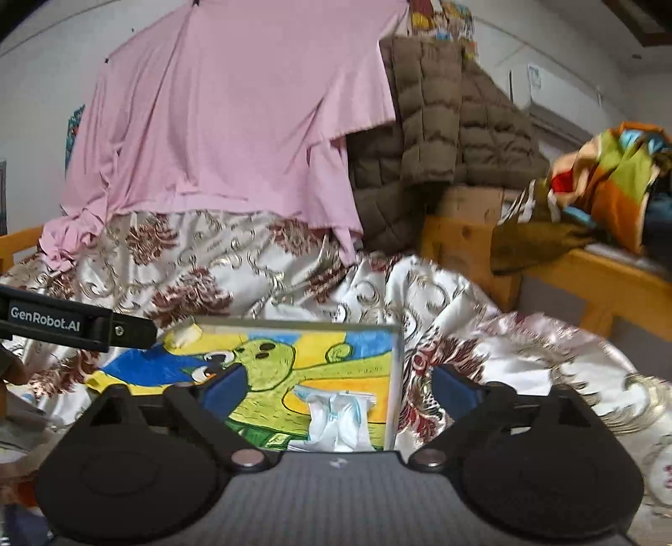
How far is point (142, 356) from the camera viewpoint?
1.218ft

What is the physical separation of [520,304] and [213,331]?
0.493 metres

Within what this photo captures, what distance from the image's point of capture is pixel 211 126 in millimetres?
886

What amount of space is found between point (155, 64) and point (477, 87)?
1.144 m

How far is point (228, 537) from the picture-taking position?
0.111 feet

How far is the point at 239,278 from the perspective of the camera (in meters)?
0.592

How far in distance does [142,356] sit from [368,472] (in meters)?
0.431

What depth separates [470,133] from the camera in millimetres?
663

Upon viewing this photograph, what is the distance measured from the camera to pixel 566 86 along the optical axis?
1.021 meters

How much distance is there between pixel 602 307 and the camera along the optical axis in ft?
0.880

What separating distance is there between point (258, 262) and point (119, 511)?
2.028 ft

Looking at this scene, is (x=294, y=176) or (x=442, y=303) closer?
(x=442, y=303)

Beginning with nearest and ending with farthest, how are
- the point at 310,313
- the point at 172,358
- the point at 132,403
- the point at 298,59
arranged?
the point at 132,403, the point at 172,358, the point at 310,313, the point at 298,59

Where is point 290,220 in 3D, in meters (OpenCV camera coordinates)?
(-0.122, -0.176, 0.746)

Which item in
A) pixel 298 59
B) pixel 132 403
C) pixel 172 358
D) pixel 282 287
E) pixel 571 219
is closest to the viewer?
pixel 132 403

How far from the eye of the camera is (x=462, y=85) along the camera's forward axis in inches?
23.90

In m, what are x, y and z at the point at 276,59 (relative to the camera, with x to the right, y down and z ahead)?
(-0.234, -0.849, 0.889)

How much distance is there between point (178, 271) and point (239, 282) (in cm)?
13.4

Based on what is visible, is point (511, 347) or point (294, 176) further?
point (294, 176)

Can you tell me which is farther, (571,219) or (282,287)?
(282,287)

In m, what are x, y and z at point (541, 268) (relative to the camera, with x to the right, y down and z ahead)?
(0.282, -0.033, 0.371)

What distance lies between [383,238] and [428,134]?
0.276 m

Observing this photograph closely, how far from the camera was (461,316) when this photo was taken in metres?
0.393
